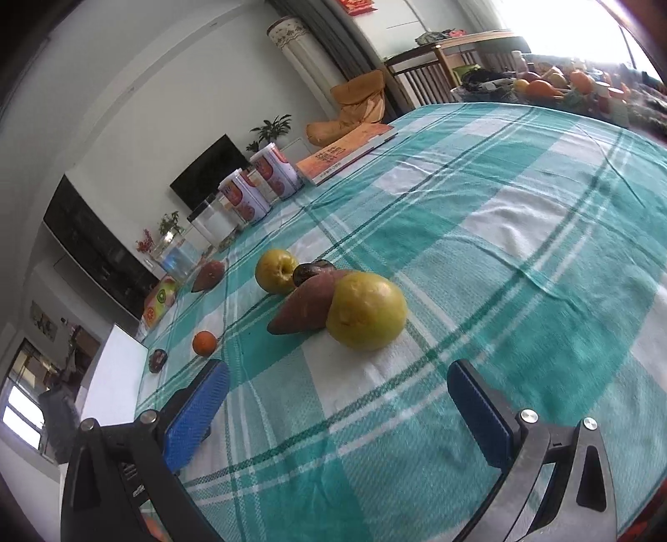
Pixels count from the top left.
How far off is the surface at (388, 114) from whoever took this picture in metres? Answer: 2.031
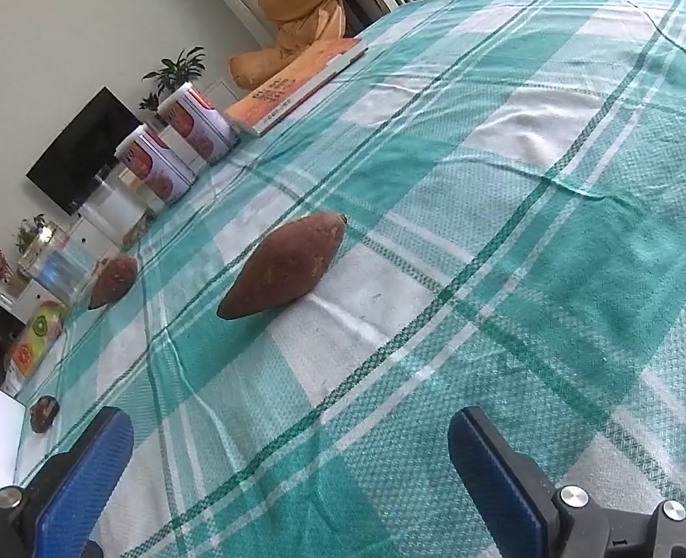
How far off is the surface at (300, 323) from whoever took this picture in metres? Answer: 0.227
